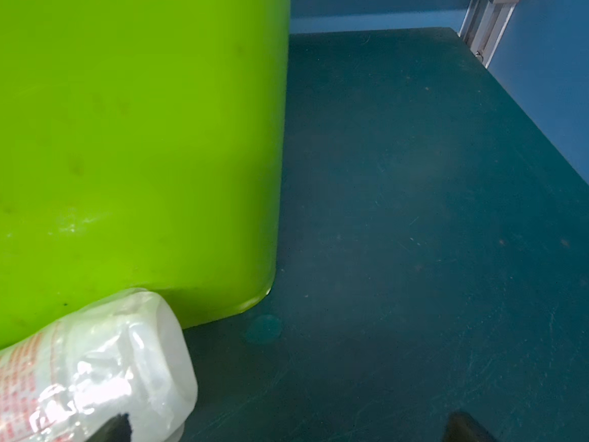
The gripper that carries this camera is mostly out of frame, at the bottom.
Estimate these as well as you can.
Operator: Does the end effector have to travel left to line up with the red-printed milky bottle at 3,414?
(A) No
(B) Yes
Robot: (B)
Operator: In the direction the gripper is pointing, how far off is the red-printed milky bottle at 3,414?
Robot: 0.007 meters
